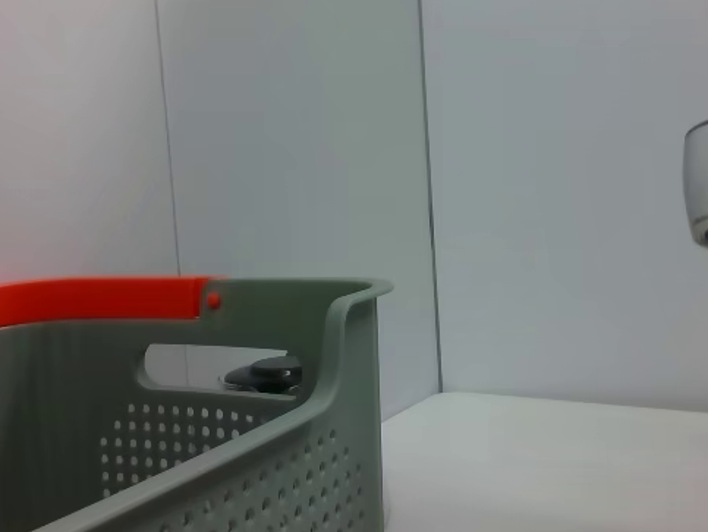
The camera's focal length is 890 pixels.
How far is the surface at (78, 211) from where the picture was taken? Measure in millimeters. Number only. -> 561
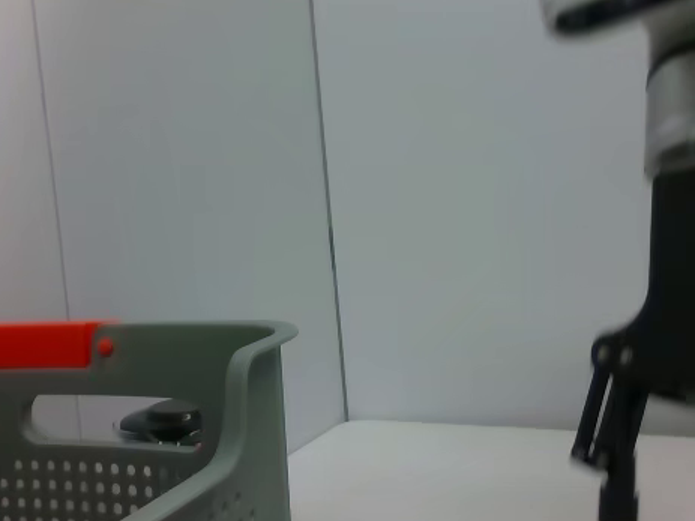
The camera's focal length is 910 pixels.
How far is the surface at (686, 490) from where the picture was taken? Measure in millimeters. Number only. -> 699
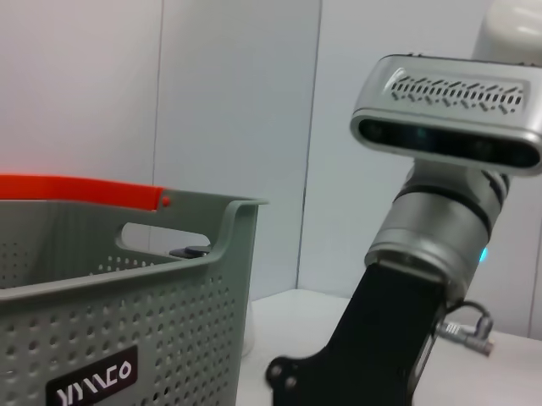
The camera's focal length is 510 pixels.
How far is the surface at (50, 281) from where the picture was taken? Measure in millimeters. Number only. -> 510
